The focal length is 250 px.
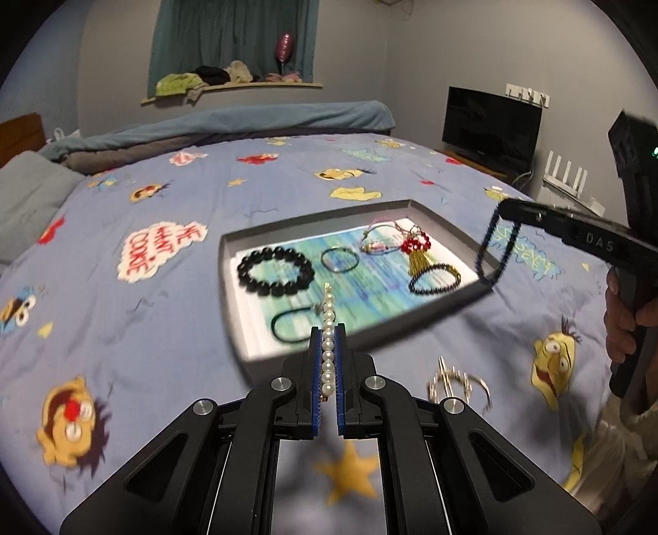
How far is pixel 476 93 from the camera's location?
112.6 centimetres

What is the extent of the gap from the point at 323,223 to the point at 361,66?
8.227 feet

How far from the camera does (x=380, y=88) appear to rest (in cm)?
209.6

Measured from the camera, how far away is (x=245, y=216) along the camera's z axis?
15.60 inches

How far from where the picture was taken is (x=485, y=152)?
1.262 m

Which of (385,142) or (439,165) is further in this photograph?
(385,142)

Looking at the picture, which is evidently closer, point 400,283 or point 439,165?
point 400,283

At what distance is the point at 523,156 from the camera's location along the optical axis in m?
1.026

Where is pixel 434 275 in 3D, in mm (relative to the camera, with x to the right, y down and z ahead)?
(129, 5, 291)

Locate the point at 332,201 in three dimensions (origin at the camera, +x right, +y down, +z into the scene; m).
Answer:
(0.006, -0.128, 0.448)

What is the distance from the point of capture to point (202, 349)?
20.2 centimetres

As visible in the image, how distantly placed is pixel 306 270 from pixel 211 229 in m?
0.189

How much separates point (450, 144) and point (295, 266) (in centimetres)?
177.3

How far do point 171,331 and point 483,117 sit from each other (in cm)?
181.2

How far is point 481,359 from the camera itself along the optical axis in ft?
0.634

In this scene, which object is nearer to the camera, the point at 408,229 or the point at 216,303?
the point at 216,303

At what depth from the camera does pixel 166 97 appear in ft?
4.545
